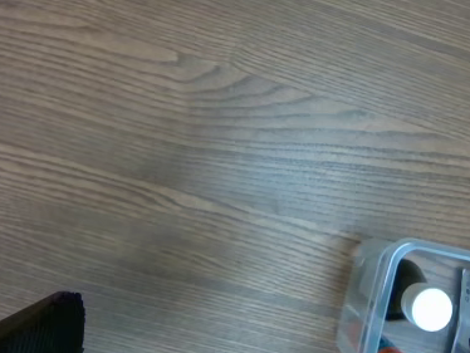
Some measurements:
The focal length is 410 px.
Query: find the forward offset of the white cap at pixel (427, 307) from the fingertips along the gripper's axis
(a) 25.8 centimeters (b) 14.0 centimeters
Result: b
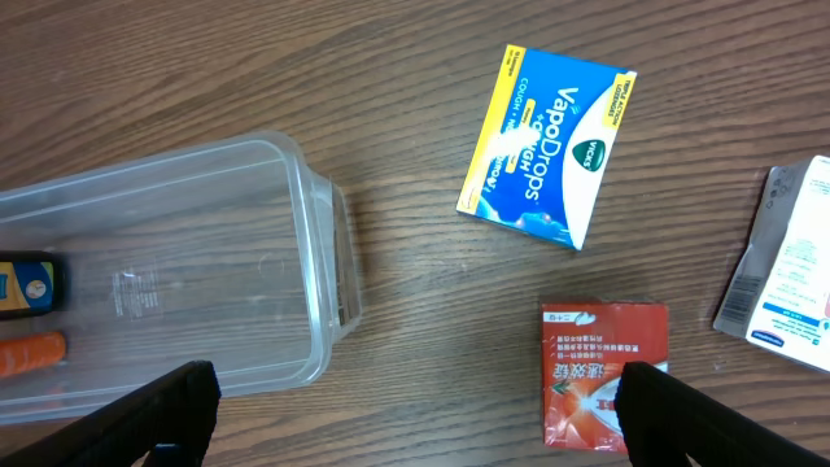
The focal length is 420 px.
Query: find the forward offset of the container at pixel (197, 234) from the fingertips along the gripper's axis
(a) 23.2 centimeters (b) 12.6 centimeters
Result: a
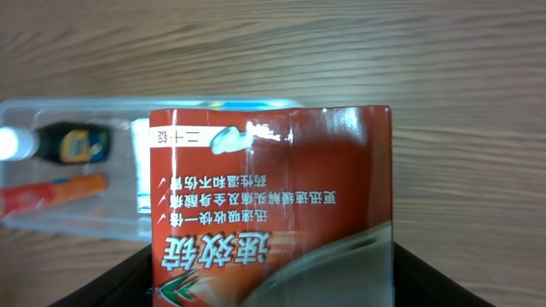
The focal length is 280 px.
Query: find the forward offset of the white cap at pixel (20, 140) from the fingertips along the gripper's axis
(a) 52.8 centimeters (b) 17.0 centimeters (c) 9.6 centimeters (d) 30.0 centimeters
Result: b
